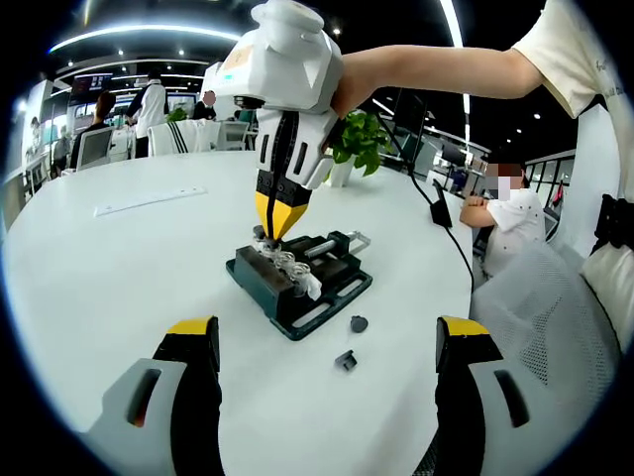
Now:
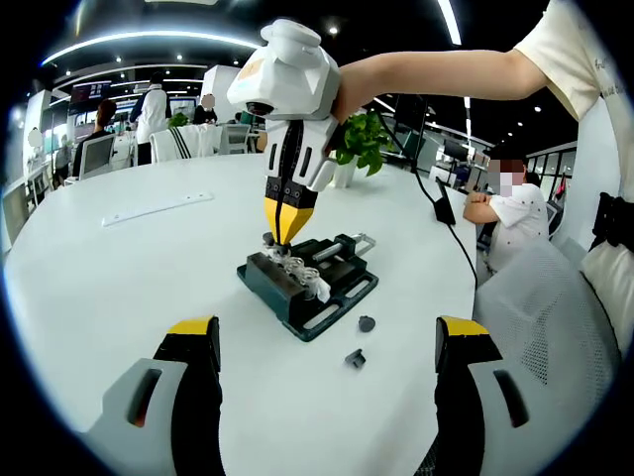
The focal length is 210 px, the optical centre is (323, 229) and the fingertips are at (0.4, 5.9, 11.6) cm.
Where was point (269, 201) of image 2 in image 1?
[261, 196]
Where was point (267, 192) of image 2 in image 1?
[259, 187]
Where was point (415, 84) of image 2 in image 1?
[416, 78]
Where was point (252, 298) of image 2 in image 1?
[240, 294]
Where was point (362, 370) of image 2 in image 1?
[354, 372]
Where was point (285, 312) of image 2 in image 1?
[273, 309]
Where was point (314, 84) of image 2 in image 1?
[313, 76]
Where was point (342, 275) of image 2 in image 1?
[334, 272]
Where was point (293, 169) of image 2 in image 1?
[287, 164]
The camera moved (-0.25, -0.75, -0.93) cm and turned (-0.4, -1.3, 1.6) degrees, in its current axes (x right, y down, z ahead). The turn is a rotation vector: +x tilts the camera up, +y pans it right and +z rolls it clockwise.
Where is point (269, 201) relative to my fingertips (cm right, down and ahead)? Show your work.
Match in image 1: (261, 196)
Lens distortion: small
Without the rotation = (261, 196) rotated by (0.4, 1.3, -1.6) degrees = (265, 196)
Shift in y = 196 − 201 = -5 px, too small to triangulate
Depth ≈ 20.7 cm
Right of the camera ≈ -5.5 cm
Down from the camera ≈ -2.8 cm
Offset = (right, down, depth) − fingertips = (-5.5, -2.8, 20.7) − (0.4, 5.9, 11.6) = (-5.9, -8.7, 9.1) cm
Would the fingertips close on that exact spot? no
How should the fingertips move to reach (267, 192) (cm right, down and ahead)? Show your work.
Match in image 1: (259, 187)
Lens distortion: small
Without the rotation = (259, 187) rotated by (0.4, 1.3, -1.6) degrees = (263, 187)
Shift in y = 187 − 192 = -5 px, too small to triangulate
Depth ≈ 20.8 cm
Right of the camera ≈ -5.7 cm
Down from the camera ≈ -3.8 cm
Offset = (right, down, depth) − fingertips = (-5.7, -3.8, 20.8) − (0.4, 5.9, 11.6) = (-6.1, -9.7, 9.2) cm
Would the fingertips close on that exact spot? no
